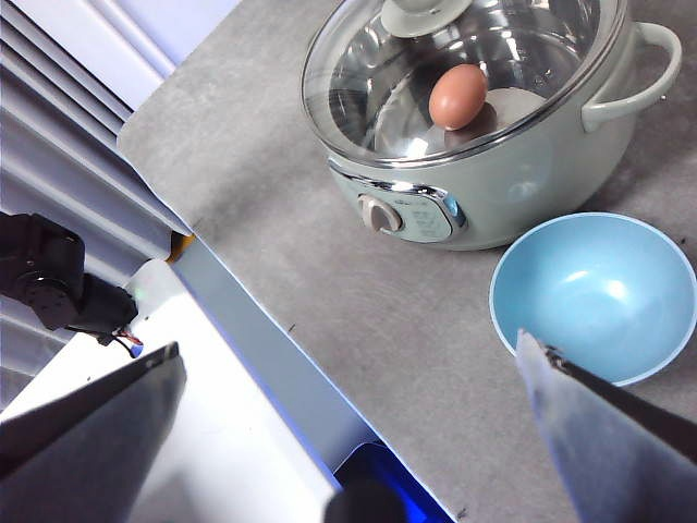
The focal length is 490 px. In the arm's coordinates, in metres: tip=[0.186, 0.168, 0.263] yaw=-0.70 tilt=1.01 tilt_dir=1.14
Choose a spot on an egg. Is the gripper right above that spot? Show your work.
Egg: at (457, 97)
Going straight down, the gripper lands at: (499, 494)
Gap right in the picture ≈ 0.024 m (measured parallel to the ground, though from here the point appears left of the landing spot)
Gap up in the picture ≈ 0.276 m
Picture right, in the arm's axes = (cos(yaw), sin(yaw)) = (cos(-0.70), sin(-0.70)) = (0.765, -0.644)
Picture up, in the arm's axes = (-sin(yaw), cos(yaw)) = (0.644, 0.765)
Move = gap right × picture right + gap up × picture up = 0.024 × (0.765, -0.644) + 0.276 × (0.644, 0.765) = (0.196, 0.196) m
New position = tip + move = (0.186, 0.168) + (0.196, 0.196) = (0.382, 0.364) m
Length of the move = √(0.196² + 0.196²) = 0.277 m
Lined up (within 0.02 m)? 0.277 ≥ 0.02, so no
